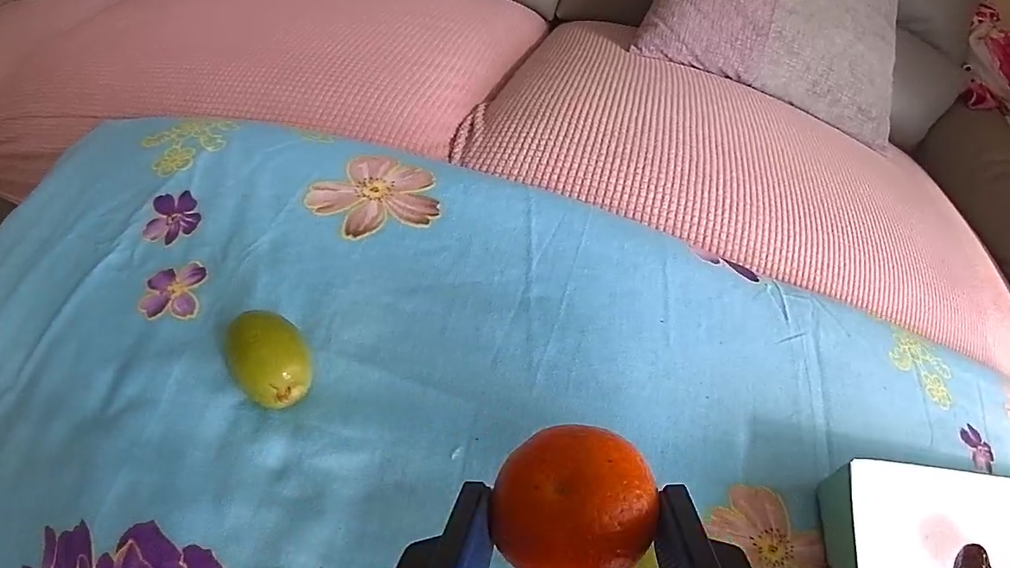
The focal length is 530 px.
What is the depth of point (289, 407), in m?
0.223
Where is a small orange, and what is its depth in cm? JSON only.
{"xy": [575, 498], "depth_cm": 10.6}
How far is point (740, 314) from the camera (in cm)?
34.3
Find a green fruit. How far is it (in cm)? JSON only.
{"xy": [263, 346], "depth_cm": 20.8}
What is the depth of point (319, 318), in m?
0.254
